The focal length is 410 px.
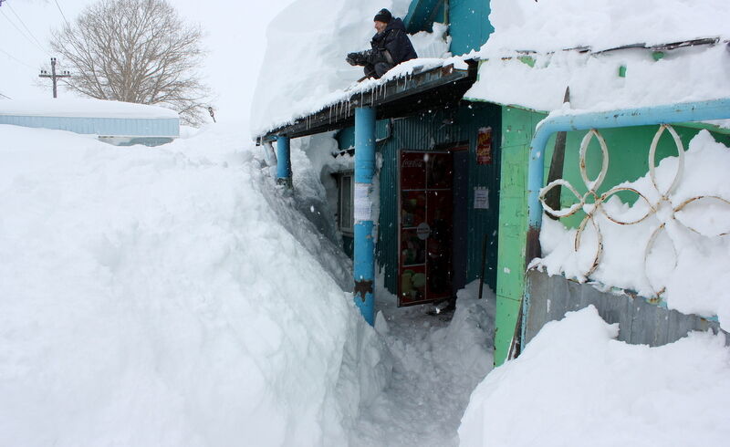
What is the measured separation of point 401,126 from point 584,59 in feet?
18.1

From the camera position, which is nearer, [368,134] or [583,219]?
[583,219]

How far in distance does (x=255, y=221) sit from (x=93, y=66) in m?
23.0

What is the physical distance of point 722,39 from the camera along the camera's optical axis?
2.01 m

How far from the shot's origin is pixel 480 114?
6281 mm

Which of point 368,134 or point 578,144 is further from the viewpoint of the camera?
point 368,134

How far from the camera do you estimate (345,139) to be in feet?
33.3

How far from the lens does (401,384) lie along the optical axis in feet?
15.4

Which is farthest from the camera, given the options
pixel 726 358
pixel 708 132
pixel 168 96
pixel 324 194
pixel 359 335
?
pixel 168 96

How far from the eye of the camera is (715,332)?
5.65 ft

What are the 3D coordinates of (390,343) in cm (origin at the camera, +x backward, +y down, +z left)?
(-545, 158, -33)

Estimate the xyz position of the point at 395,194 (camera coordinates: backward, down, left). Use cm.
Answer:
(-826, -57, -61)

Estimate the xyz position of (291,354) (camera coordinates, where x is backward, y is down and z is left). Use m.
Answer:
(-3.37, 1.07, 0.60)

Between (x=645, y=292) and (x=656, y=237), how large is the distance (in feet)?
0.89

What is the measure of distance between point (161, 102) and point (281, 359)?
2410 centimetres

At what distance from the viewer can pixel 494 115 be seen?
6.04 metres

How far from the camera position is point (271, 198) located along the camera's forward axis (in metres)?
7.04

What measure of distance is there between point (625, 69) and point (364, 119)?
303 cm

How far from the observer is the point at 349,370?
4000 mm

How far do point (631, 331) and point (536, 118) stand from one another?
2030 millimetres

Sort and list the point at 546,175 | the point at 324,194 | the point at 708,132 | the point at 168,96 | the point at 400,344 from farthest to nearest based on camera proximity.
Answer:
the point at 168,96 → the point at 324,194 → the point at 400,344 → the point at 546,175 → the point at 708,132

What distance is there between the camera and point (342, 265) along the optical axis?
27.2ft

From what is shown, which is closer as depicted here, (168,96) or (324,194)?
(324,194)
